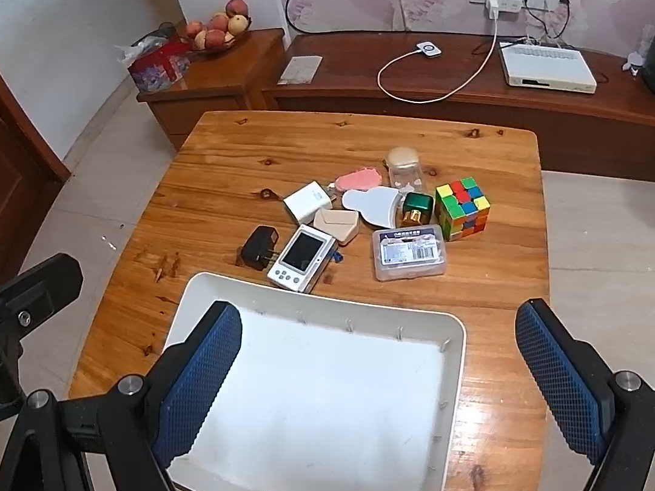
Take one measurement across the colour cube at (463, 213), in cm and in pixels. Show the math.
Physical size ≈ 7.0 cm
Opposite edges: (453, 182), (471, 234)
Size in pixels = √((471 − 453)² + (234 − 182)²) = 55 px
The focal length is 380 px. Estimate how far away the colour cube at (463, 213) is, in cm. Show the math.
Distance from the camera = focal length × physical size ÷ size in pixels = 380 × 7.0 ÷ 55 = 48.4 cm
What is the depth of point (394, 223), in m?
0.484
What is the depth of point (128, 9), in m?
1.805
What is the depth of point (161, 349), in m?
0.407
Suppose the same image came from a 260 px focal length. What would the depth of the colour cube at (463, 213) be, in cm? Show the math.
Distance from the camera = focal length × physical size ÷ size in pixels = 260 × 7.0 ÷ 55 = 33.1 cm
